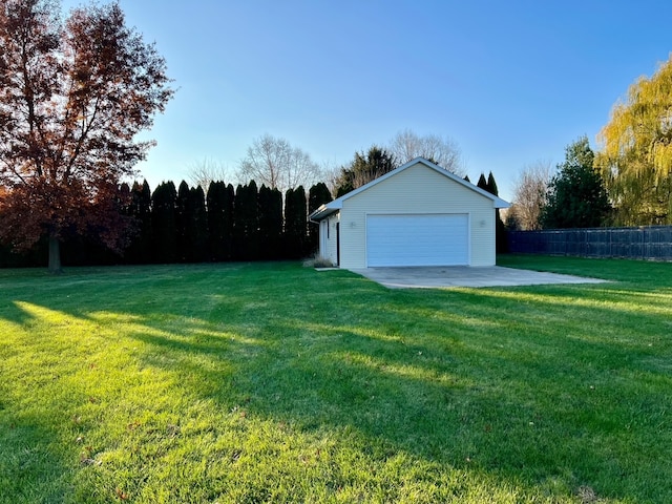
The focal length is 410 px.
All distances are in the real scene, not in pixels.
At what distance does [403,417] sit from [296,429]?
0.74m

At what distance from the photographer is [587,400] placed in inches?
121

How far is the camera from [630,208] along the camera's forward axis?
65.8 ft

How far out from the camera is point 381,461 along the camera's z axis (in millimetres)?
2303

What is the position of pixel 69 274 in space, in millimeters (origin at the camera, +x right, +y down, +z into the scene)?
(-9978, 846, 15375)

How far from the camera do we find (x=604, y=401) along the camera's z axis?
10.0 feet

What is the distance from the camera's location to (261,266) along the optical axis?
17797 millimetres

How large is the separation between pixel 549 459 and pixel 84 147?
1787 cm

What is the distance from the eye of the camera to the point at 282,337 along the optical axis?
16.3ft

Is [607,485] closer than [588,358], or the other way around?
[607,485]

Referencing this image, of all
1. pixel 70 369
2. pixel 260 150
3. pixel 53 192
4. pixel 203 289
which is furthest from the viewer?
pixel 260 150

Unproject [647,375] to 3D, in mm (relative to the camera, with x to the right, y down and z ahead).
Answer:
(2691, 1066, 3545)

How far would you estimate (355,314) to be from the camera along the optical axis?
6.18m

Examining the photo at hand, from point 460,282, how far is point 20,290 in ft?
35.9

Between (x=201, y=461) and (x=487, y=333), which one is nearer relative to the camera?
(x=201, y=461)

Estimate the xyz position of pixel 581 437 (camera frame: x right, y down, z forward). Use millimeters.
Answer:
(1517, 1146, 2537)

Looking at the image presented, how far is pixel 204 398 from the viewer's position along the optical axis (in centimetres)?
319

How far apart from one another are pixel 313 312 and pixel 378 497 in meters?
4.49

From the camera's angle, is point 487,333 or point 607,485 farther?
point 487,333

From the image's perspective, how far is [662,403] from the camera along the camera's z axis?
118 inches

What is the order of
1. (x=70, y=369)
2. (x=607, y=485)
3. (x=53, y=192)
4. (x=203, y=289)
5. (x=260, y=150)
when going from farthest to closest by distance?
(x=260, y=150) → (x=53, y=192) → (x=203, y=289) → (x=70, y=369) → (x=607, y=485)

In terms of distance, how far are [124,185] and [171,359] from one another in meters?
15.5

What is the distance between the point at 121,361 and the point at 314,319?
257 centimetres
